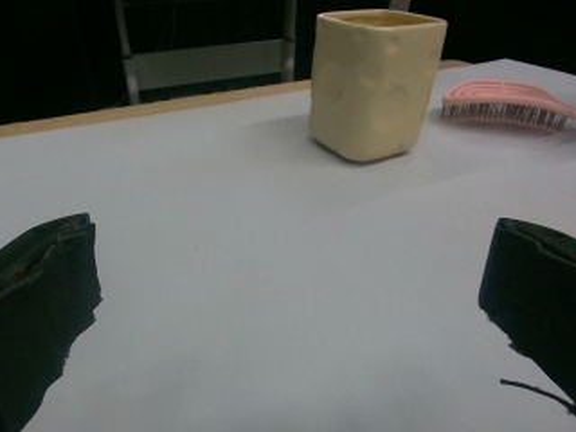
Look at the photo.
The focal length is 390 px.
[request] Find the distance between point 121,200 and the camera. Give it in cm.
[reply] 28.6 centimetres
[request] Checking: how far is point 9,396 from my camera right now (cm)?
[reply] 5.7 centimetres
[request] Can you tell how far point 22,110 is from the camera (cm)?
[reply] 152.6 centimetres
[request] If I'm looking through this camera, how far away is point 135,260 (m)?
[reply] 0.235 metres
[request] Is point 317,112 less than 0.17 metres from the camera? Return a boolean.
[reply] false
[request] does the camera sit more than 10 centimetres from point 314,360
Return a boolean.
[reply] true
